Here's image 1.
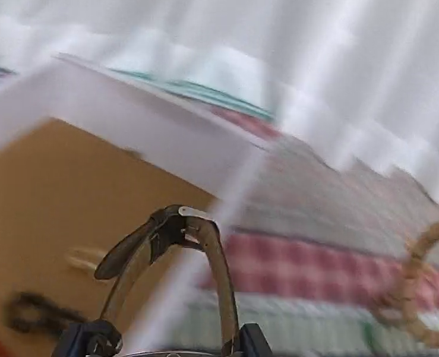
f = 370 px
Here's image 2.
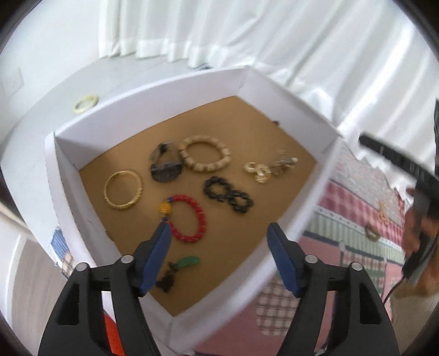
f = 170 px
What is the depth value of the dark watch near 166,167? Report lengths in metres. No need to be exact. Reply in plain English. The camera depth at the dark watch near 166,167 is 0.24 metres.
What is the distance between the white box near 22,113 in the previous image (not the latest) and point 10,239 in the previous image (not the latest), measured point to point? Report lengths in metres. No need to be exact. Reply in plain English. The direct distance between the white box near 22,113 in the previous image (not the latest) and point 10,239 in the previous image (not the latest) works out to 0.19 metres.
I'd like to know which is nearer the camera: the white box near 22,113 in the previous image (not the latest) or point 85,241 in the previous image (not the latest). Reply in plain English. Comparing how far the white box near 22,113 in the previous image (not the latest) and point 85,241 in the previous image (not the latest) are from the camera, the nearer is point 85,241 in the previous image (not the latest).
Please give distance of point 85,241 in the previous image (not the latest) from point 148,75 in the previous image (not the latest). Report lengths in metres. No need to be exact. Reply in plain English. The direct distance between point 85,241 in the previous image (not the latest) and point 148,75 in the previous image (not the latest) works out to 0.39 metres.
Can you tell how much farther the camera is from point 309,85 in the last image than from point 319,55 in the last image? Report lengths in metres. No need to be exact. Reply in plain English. The extra depth of point 309,85 in the last image over point 319,55 in the last image is 0.12 metres.
